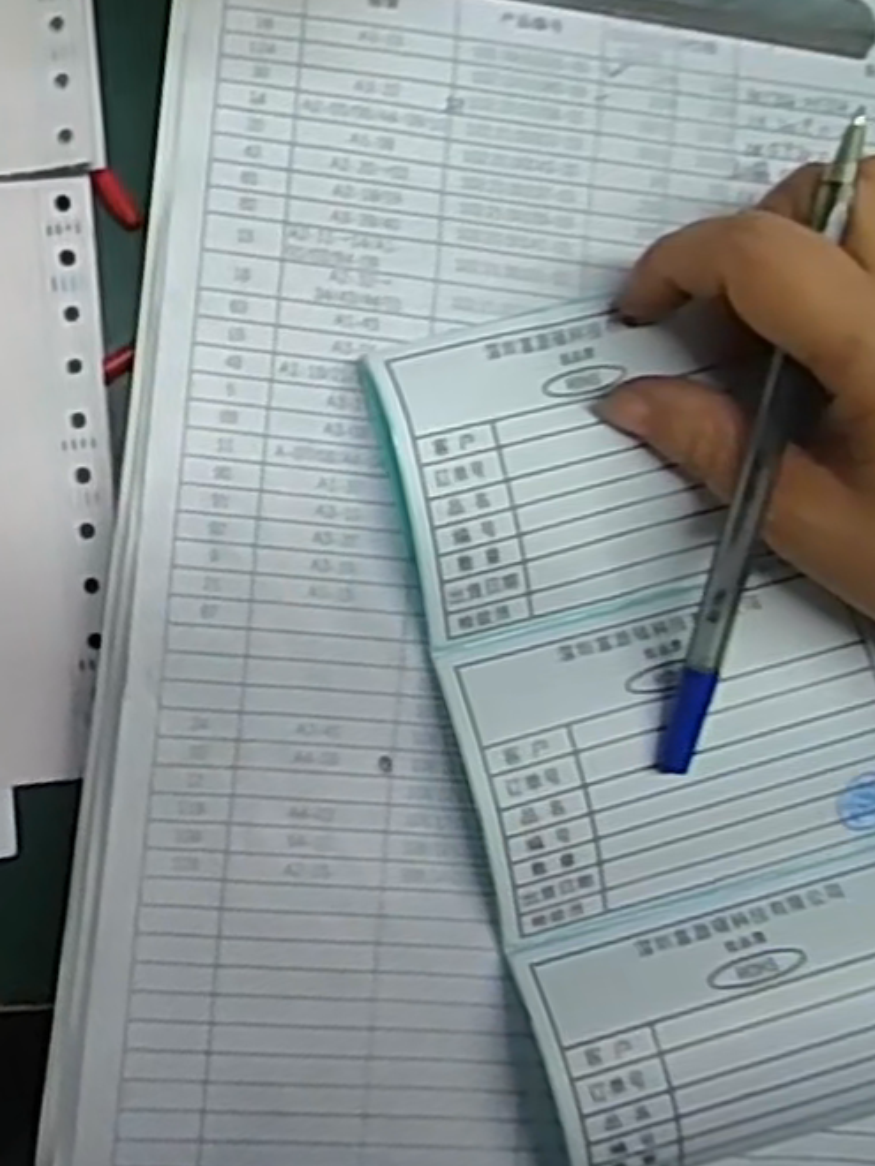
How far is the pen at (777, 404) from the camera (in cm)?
25.1
